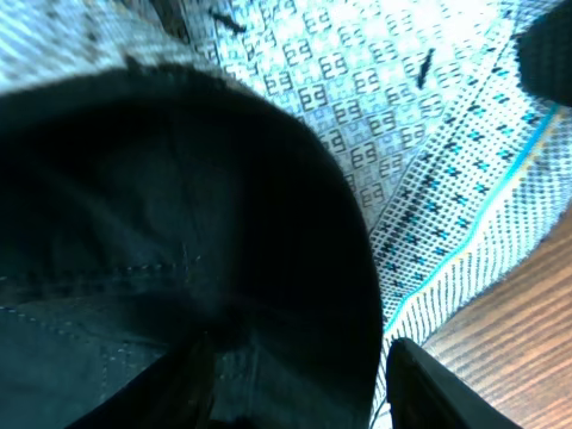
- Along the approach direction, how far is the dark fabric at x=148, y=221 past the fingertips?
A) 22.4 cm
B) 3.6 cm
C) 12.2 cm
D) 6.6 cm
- B
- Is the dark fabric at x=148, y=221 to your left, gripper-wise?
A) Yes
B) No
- A
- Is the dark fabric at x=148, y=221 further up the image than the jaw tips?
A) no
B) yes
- B
